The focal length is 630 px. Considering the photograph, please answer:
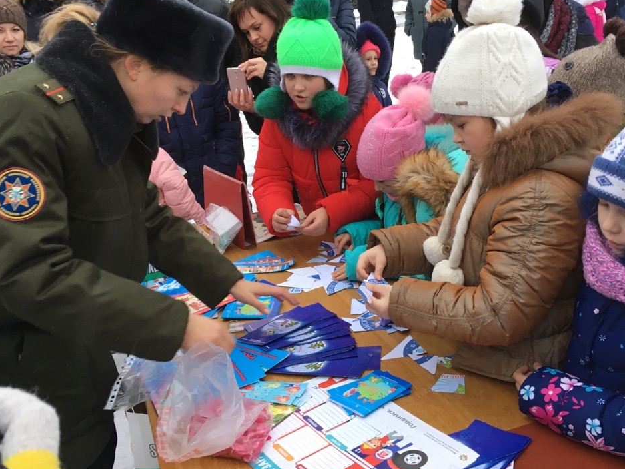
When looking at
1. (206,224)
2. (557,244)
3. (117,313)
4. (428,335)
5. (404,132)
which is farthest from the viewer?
(206,224)

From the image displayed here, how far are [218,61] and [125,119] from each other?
24 centimetres

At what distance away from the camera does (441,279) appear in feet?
5.57

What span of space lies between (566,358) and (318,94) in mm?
1421

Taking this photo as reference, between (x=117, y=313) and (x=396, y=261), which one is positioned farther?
(x=396, y=261)

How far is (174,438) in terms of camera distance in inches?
56.6

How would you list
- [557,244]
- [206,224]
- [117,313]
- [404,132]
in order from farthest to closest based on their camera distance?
[206,224] → [404,132] → [557,244] → [117,313]

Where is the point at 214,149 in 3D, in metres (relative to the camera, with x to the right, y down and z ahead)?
(-0.55, -0.48, 3.57)

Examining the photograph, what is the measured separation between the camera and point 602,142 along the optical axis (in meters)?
1.54

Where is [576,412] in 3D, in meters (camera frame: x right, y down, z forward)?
(0.56, 0.38, 1.33)

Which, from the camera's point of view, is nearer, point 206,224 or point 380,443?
point 380,443

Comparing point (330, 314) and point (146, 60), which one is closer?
point (146, 60)

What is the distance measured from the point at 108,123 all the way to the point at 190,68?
201 mm

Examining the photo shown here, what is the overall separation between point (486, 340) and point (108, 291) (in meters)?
0.87

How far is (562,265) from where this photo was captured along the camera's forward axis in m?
1.45

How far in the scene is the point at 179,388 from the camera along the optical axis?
4.87 feet

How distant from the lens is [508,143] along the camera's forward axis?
1486 millimetres

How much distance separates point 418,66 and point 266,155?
25.7 feet

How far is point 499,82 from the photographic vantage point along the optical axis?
161 centimetres

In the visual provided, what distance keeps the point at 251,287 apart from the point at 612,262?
0.90 metres

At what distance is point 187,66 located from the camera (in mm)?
1304

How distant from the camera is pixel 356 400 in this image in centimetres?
154

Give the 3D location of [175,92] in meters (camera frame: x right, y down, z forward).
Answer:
(-0.29, -0.31, 1.35)
